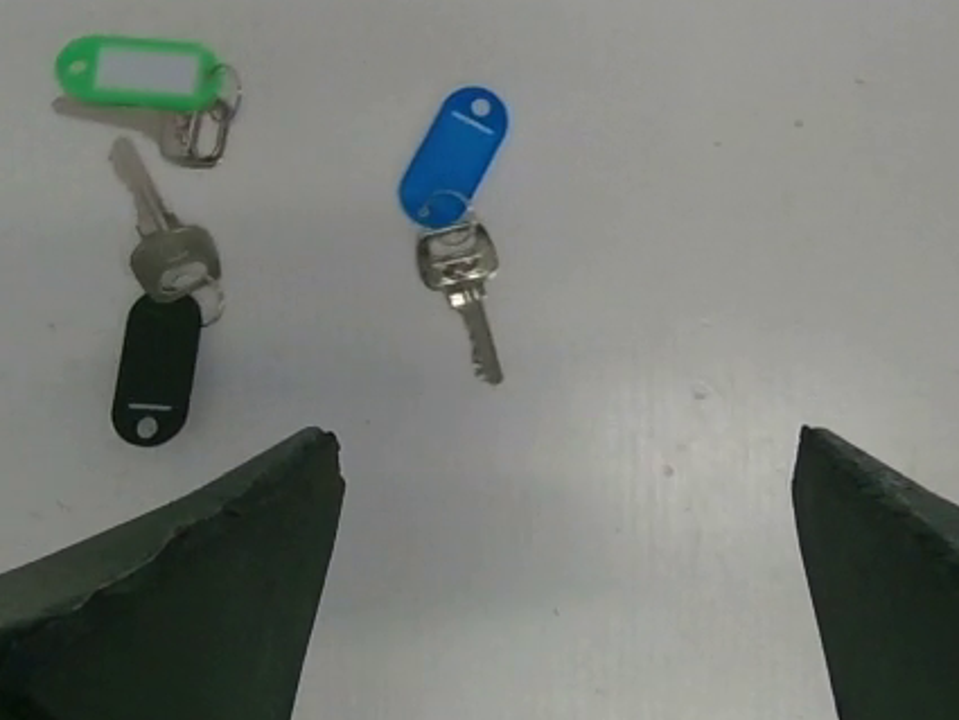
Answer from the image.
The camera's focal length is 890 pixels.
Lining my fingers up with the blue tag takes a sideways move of 40 mm to the left.
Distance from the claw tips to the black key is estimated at 167 mm.
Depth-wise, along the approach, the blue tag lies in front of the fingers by 140 mm.
